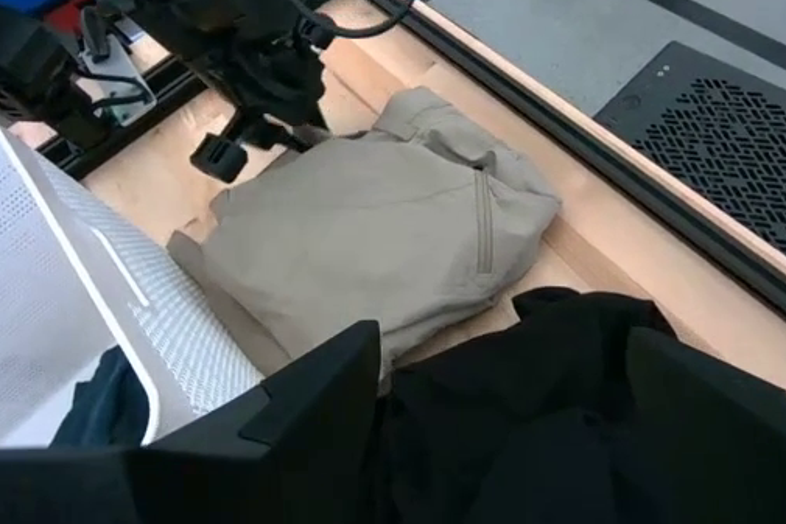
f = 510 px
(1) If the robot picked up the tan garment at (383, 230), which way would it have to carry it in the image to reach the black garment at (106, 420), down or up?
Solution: Down
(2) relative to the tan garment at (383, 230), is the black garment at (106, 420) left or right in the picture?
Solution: Left
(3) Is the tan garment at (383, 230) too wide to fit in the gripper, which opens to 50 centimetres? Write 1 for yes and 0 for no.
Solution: 0
